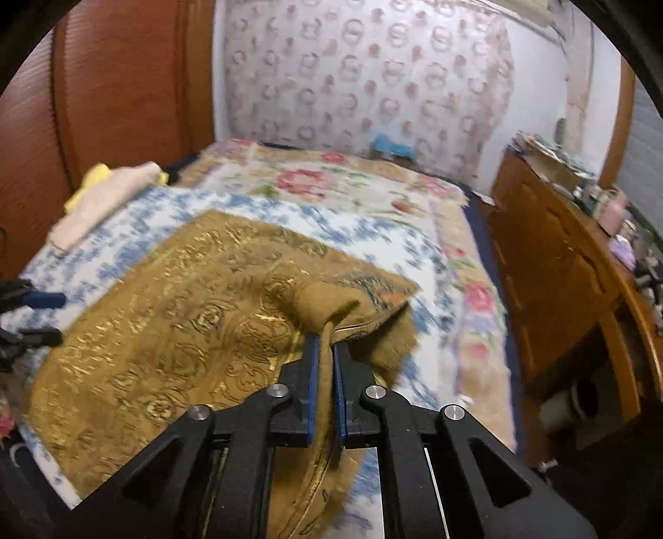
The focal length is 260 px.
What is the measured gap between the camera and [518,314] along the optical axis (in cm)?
111.4

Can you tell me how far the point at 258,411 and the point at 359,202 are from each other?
96.8 cm

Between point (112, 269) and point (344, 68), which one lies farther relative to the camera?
point (344, 68)

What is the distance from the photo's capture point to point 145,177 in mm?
390

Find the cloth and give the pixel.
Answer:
(186, 324)

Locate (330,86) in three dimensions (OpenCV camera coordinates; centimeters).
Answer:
(4.8, -143.0, 155.4)

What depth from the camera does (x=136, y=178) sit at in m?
0.372

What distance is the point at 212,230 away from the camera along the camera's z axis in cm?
27.9

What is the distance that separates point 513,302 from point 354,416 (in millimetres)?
1585

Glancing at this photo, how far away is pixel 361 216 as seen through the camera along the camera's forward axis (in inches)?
13.83

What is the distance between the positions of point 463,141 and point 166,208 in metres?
1.962

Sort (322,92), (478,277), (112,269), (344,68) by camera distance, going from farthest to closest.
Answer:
(322,92) > (344,68) > (478,277) > (112,269)

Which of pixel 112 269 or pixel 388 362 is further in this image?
pixel 112 269

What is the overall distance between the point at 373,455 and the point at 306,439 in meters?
0.124

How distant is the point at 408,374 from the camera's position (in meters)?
0.193

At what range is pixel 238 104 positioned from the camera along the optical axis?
1790 mm

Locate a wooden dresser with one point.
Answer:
(559, 270)

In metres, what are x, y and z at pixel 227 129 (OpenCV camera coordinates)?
(-0.904, -1.357, 1.975)

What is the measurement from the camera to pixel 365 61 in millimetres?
1359
